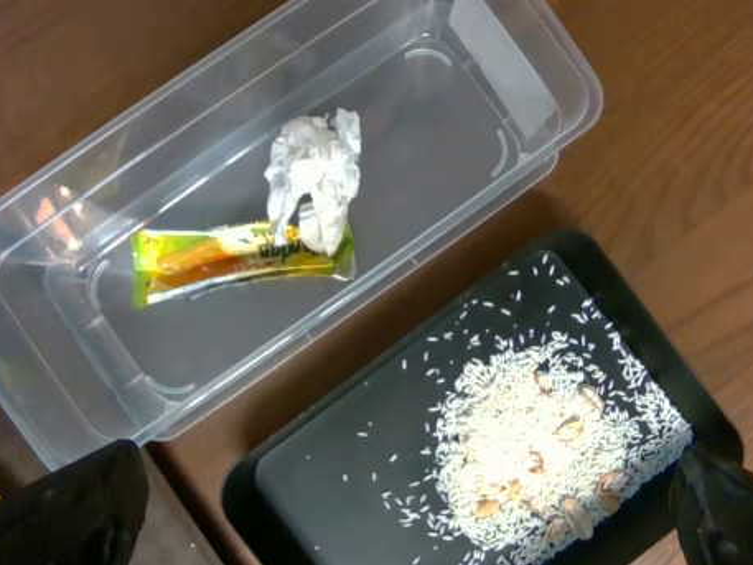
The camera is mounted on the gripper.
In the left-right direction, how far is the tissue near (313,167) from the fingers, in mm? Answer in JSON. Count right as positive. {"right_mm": -54}
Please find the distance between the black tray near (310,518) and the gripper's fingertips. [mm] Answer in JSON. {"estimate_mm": 281}
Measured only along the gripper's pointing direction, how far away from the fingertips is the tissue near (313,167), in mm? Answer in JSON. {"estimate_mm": 244}
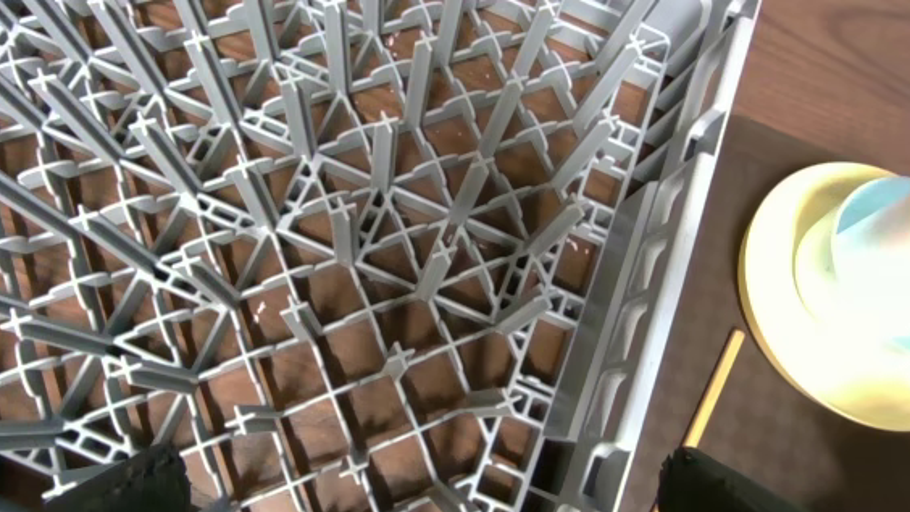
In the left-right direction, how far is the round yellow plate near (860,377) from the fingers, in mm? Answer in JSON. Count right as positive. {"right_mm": 300}
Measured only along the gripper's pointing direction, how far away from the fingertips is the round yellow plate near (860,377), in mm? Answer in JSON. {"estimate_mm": 220}
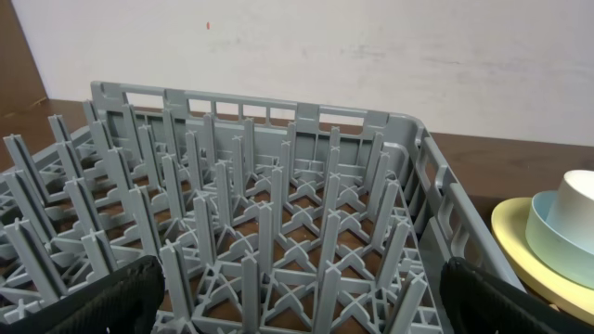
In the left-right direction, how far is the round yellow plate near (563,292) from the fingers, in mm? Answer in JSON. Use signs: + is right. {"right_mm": 254}
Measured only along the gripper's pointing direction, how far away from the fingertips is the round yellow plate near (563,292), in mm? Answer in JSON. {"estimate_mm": 135}
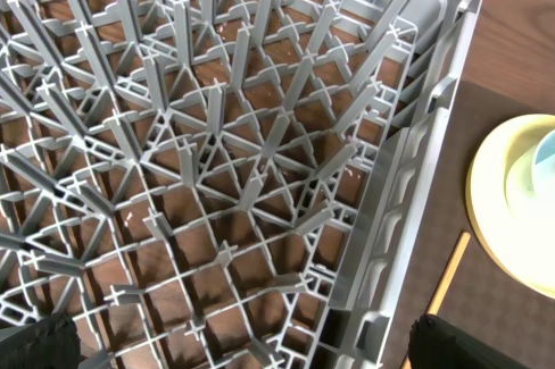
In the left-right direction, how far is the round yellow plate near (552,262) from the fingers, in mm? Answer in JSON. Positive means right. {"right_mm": 300}
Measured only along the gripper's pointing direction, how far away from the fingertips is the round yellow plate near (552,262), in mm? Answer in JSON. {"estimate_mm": 221}
